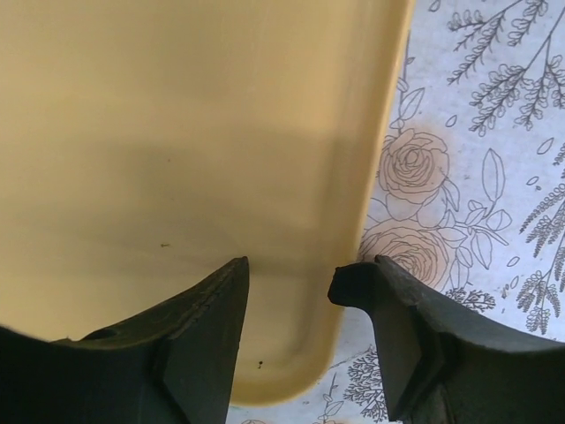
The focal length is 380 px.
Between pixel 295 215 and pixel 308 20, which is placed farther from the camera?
pixel 295 215

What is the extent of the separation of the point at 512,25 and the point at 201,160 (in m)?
0.114

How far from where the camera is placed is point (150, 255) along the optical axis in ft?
0.508

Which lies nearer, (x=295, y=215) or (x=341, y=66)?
(x=341, y=66)

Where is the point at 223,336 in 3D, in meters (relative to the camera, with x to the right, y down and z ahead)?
(-0.016, 0.034, 0.104)

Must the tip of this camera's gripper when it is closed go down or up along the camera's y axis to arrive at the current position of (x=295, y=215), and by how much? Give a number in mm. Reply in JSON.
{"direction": "up", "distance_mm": 19}

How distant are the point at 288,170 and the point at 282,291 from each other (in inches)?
2.03

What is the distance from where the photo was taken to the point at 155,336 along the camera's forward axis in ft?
0.224

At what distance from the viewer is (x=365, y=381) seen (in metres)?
0.176

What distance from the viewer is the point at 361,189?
0.454 ft

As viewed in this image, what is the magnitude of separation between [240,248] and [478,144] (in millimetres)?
98

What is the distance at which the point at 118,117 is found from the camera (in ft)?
0.444

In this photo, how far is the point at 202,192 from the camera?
14.3 cm

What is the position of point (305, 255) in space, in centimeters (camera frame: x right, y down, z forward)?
(0.9, 1.7, 15.1)

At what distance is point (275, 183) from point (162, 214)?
0.147 feet

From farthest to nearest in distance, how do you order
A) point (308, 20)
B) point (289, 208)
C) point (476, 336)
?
point (289, 208)
point (308, 20)
point (476, 336)

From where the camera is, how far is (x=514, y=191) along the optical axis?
137mm

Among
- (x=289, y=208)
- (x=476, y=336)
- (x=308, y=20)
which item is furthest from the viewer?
(x=289, y=208)

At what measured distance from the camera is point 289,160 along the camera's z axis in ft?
0.448

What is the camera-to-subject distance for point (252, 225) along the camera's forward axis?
0.147m

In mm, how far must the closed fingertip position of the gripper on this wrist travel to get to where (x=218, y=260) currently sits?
36

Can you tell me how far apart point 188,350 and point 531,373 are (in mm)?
59

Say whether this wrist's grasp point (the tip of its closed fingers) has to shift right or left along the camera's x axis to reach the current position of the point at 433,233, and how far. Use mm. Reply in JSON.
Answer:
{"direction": "right", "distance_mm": 49}

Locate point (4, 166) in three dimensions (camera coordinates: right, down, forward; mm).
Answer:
(-100, -16, 145)

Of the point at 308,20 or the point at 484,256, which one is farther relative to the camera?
the point at 484,256

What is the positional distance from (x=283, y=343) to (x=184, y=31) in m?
0.127

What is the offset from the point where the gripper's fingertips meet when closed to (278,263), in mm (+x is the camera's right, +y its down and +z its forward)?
(-12, 0, 4)
